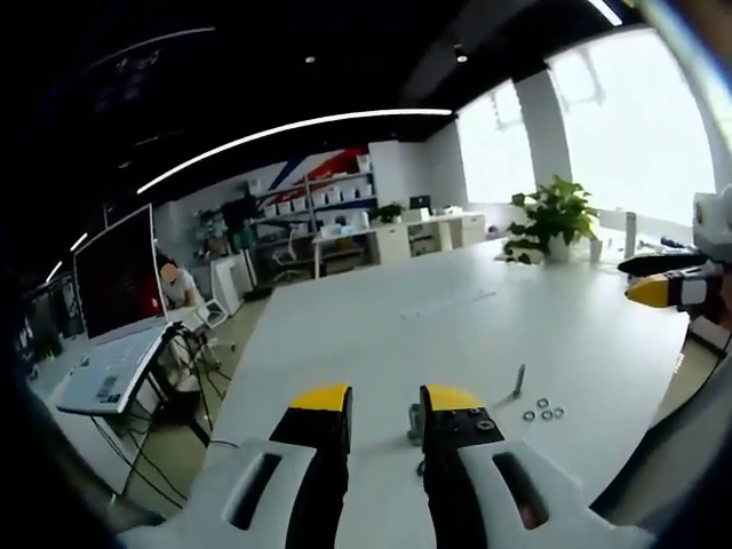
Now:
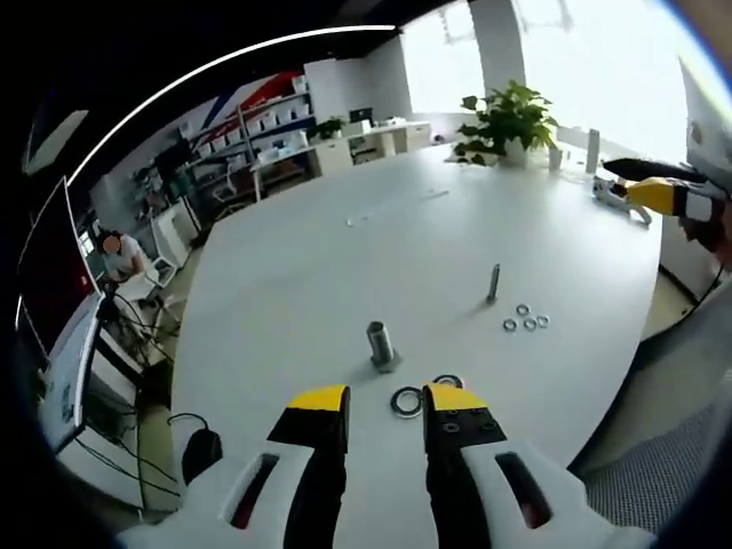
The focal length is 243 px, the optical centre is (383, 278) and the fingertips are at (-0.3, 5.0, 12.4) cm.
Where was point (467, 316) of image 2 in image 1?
[493, 406]
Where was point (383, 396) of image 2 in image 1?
[413, 463]
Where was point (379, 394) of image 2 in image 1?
[410, 461]
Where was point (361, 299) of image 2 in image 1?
[405, 384]
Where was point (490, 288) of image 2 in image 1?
[516, 385]
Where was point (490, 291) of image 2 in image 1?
[515, 387]
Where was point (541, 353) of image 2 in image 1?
[553, 439]
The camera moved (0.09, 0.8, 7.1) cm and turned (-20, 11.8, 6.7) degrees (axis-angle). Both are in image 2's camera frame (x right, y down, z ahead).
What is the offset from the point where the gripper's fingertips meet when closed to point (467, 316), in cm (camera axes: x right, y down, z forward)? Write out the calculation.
In image 1: (493, 406)
Lens distortion: too large to triangulate
Depth ≈ 30.5 cm
Right of the camera ≈ 11.0 cm
Down from the camera ≈ 5.0 cm
Offset = (right, down, depth) - fingertips = (11.0, 5.0, 30.5) - (-0.3, 5.0, 12.4) = (11.3, 0.0, 18.1) cm
Is that point where the fingertips would close? no
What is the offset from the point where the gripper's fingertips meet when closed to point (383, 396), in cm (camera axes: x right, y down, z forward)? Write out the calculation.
In image 1: (413, 463)
Lens distortion: too large to triangulate
Depth ≈ 24.1 cm
Right of the camera ≈ 0.0 cm
Down from the camera ≈ 12.7 cm
Offset = (right, down, depth) - fingertips = (0.0, 12.7, 24.1) - (-0.3, 5.0, 12.4) = (0.3, 7.7, 11.7) cm
Is that point where the fingertips would close? no
